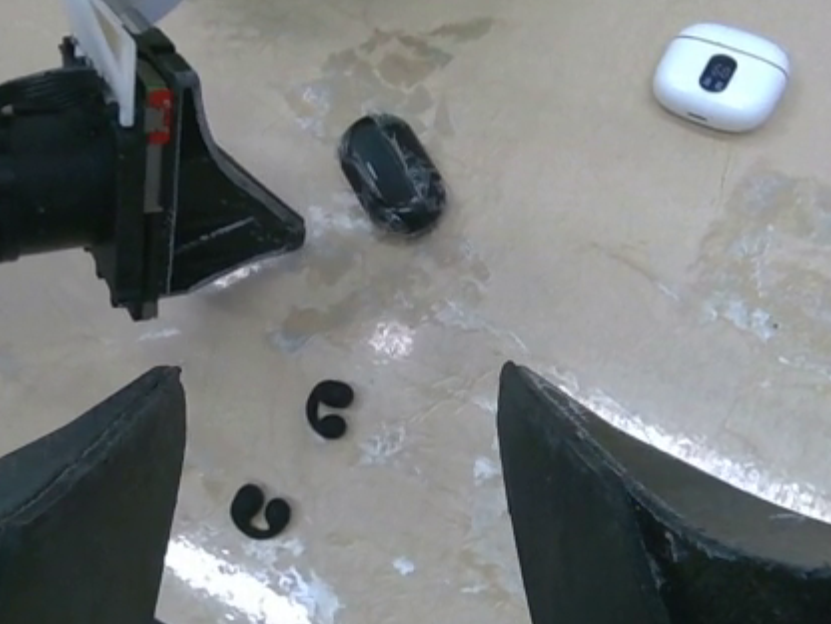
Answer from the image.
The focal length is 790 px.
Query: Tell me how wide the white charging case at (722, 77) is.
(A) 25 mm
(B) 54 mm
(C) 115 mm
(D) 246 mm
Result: B
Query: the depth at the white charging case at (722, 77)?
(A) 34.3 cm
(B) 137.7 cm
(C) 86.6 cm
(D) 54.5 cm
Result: A
